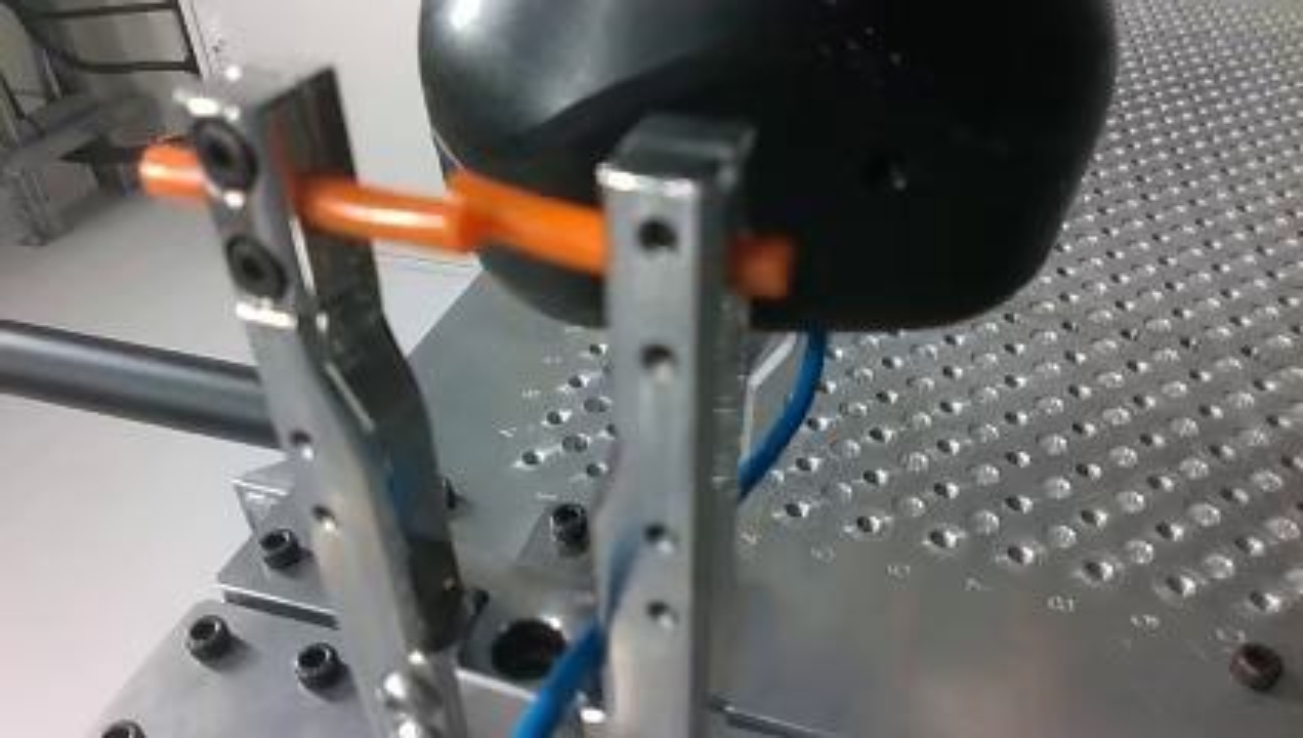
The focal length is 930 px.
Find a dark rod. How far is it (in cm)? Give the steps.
Location: (124, 376)
Endpoints: (132, 420), (147, 345)
Size in pixels = √((147 - 132)² + (420 - 345)²) = 76 px
True size ≈ 3.0 cm
Distance from the camera = focal length × true size / size in pixels = 930 × 3.0 / 76 = 36.7 cm
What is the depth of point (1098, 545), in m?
0.255
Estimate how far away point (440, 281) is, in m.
1.705
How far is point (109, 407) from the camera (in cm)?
37.0
